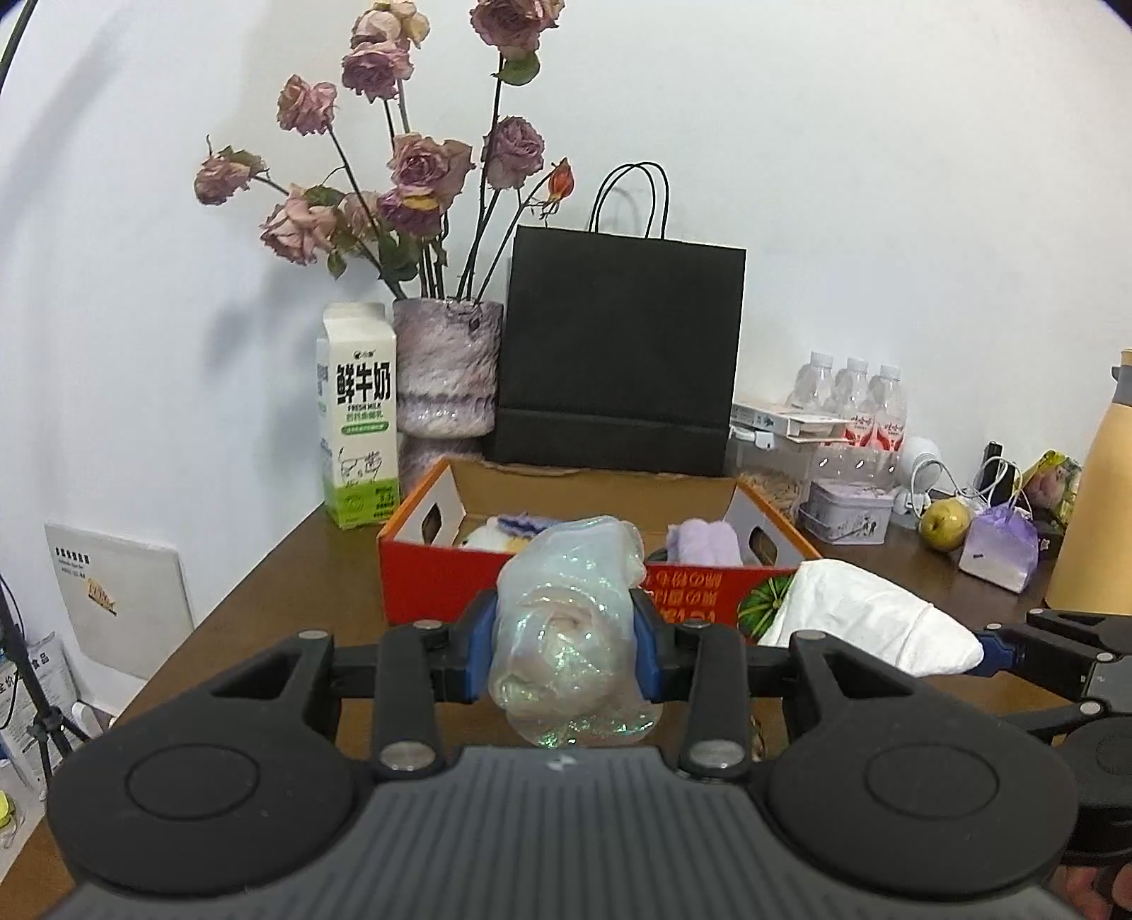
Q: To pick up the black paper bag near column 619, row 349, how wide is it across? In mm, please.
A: 252 millimeters
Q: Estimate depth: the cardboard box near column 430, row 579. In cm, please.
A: 35.4 centimeters
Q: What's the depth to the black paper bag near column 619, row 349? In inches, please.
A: 21.7 inches
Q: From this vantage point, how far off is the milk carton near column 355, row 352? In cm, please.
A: 49.0 centimeters
